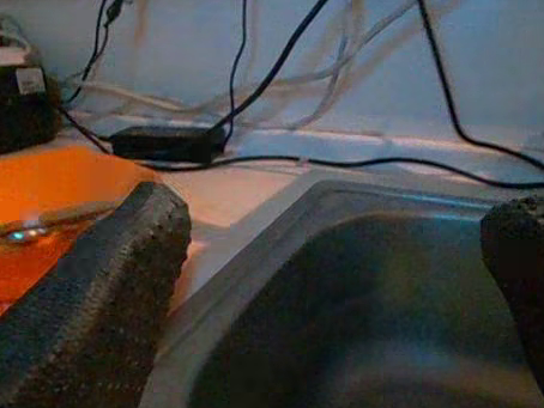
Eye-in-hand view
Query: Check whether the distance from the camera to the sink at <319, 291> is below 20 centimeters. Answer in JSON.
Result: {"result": false}
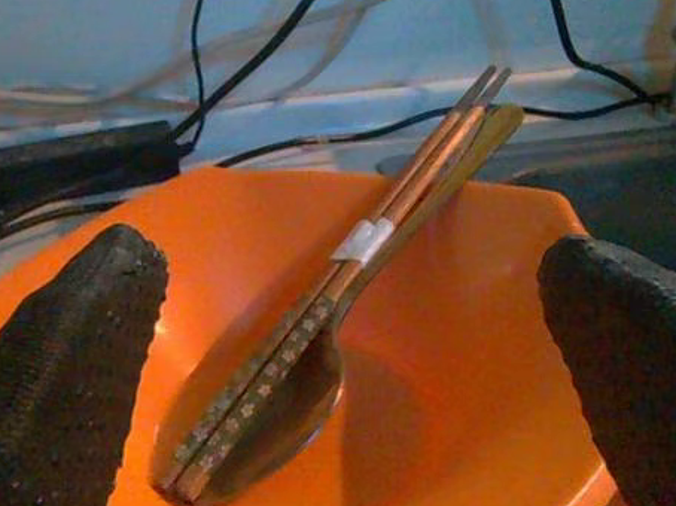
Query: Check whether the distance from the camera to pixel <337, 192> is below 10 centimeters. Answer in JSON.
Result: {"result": false}
